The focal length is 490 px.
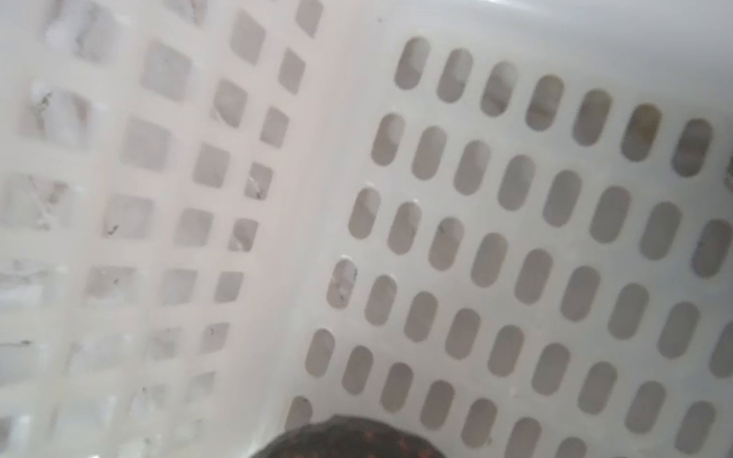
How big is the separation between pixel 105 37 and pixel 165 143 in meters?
0.02

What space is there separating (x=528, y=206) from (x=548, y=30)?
0.03 m

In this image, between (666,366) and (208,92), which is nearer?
(208,92)

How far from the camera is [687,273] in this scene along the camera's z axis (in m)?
0.10

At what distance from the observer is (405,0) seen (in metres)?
0.11

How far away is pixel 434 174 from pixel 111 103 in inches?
2.70

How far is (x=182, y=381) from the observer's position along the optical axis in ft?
0.30

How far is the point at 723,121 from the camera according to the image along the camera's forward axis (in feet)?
0.34

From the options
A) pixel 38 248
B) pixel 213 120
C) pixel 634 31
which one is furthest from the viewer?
pixel 634 31

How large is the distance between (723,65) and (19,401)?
0.13 meters

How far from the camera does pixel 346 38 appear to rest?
108mm

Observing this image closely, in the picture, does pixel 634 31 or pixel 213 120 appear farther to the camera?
pixel 634 31

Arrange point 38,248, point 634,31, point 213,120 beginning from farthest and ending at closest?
point 634,31 > point 213,120 > point 38,248

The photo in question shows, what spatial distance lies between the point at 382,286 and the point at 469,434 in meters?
0.04

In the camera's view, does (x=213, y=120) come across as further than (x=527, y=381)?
No

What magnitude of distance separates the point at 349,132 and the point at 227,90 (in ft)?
0.12

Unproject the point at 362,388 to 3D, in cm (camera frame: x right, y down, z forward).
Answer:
(-0.1, 3.6, 11.3)

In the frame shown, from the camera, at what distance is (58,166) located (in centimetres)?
5.8

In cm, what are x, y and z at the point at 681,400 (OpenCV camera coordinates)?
(6.5, 3.3, 10.2)

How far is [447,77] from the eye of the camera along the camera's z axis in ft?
0.36

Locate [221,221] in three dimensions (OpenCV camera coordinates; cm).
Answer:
(-2.7, -0.1, 8.8)

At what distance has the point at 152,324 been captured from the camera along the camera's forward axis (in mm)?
80

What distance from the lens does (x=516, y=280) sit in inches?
4.25
